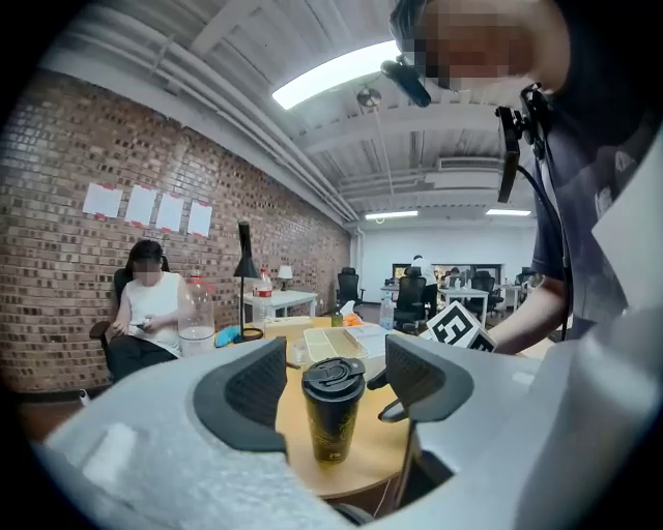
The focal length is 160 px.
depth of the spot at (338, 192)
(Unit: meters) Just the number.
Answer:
3.00
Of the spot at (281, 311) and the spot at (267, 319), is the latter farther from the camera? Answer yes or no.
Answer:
No.
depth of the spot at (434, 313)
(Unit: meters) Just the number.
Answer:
2.79
